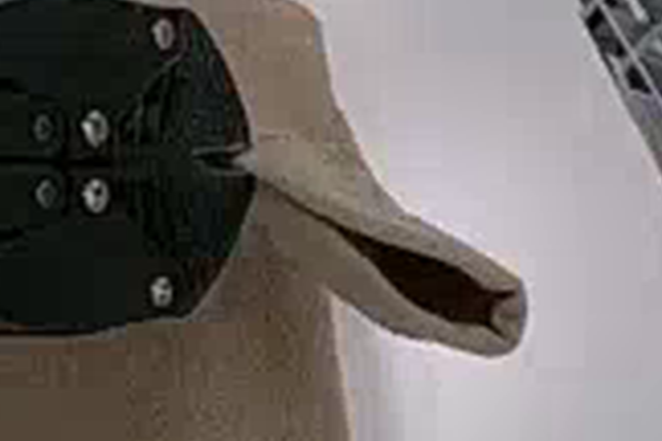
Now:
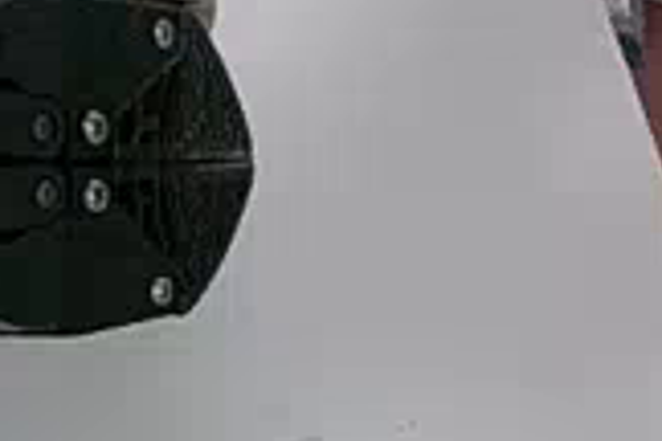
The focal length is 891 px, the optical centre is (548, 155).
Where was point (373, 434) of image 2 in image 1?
out of view
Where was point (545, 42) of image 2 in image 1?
out of view
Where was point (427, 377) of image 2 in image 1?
out of view
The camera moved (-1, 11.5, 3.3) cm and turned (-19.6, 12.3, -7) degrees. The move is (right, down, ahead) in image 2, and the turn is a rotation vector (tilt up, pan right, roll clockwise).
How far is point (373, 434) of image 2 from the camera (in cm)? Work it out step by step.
In image 1: out of view, so can't triangulate
Estimated depth: about 30.9 cm
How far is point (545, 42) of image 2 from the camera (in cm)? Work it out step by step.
In image 1: out of view, so can't triangulate
Estimated depth: about 51.1 cm
